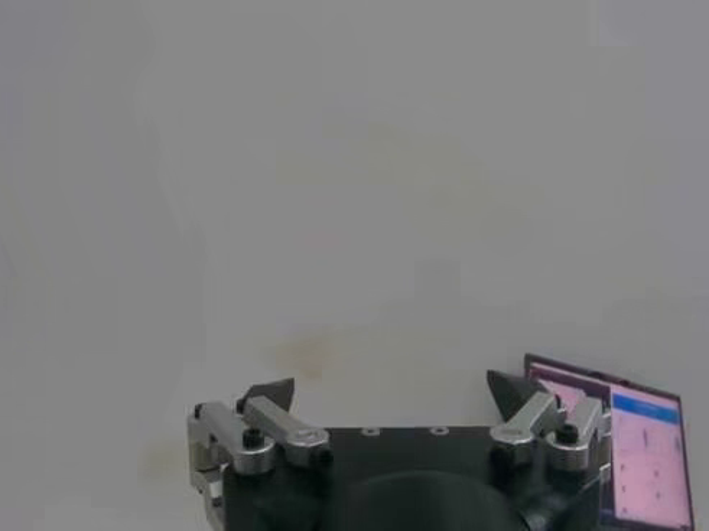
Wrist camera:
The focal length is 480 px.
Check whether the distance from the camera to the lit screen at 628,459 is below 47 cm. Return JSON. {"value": false}
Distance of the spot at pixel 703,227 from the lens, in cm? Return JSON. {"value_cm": 100.2}
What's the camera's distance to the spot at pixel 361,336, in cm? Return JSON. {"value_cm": 75.2}
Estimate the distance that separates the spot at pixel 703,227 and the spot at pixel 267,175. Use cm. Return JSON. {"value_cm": 92.9}
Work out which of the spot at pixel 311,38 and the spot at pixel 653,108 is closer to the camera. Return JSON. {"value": "spot at pixel 311,38"}
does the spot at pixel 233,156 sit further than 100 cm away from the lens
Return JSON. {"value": false}
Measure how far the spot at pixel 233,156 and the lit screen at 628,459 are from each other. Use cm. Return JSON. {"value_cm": 83.8}
